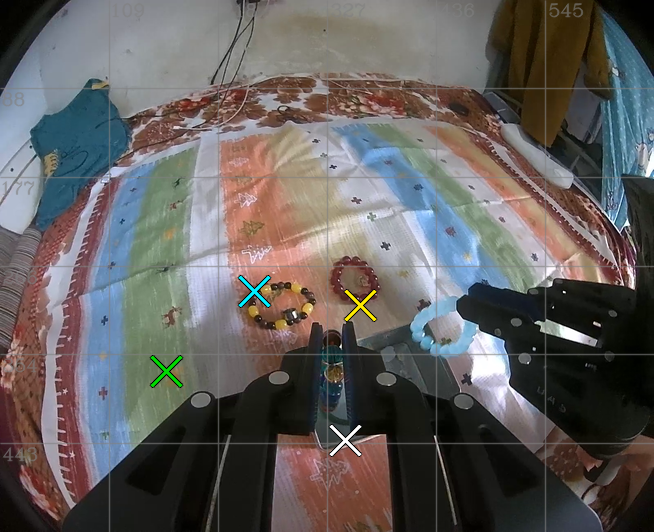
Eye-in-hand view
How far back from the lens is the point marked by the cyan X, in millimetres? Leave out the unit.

320

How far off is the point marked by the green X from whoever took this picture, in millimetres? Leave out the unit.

237

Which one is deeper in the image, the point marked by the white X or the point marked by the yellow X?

point marked by the yellow X

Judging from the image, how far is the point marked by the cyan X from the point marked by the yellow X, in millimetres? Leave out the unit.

141

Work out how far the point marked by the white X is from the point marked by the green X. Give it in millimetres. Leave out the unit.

221

